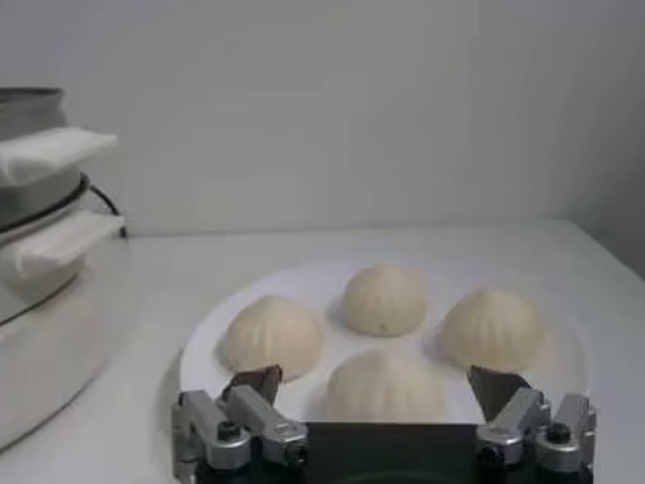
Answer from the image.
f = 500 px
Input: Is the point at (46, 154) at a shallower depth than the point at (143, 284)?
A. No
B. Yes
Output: B. Yes
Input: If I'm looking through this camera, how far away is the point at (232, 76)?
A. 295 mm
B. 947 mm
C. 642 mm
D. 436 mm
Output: C. 642 mm
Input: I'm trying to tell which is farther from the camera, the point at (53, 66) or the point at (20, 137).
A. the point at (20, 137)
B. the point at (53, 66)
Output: B. the point at (53, 66)
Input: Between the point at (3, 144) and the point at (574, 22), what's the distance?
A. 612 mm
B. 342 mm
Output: A. 612 mm
